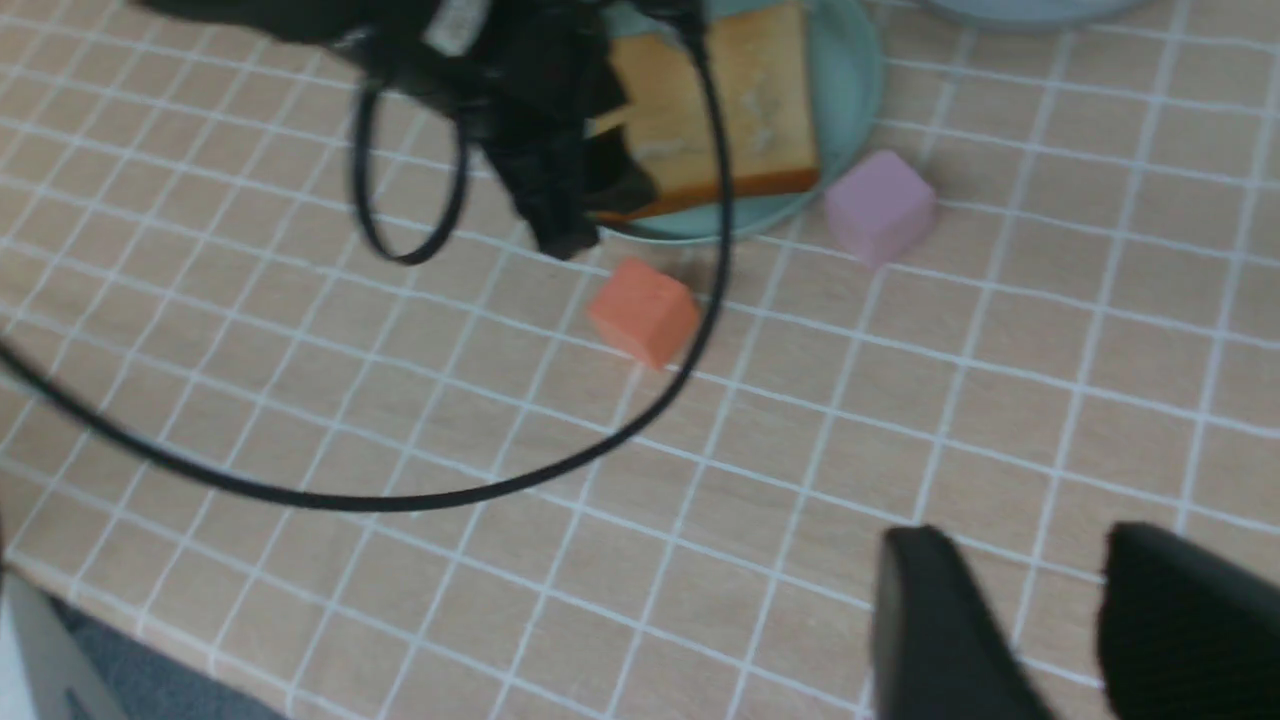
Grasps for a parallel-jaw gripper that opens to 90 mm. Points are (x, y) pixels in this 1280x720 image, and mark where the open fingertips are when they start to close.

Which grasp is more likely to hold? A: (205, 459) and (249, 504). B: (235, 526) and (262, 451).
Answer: B

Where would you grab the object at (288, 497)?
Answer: [[214, 506], [239, 458]]

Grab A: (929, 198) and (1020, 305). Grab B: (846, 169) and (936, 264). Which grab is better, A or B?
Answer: B

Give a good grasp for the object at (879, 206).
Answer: [[801, 260], [944, 173]]

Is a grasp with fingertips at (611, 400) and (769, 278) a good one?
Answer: Yes

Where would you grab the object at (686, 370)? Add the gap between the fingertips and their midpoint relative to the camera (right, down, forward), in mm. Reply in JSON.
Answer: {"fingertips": [[623, 393], [746, 270]], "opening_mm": 75, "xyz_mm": [11, -19, 382]}

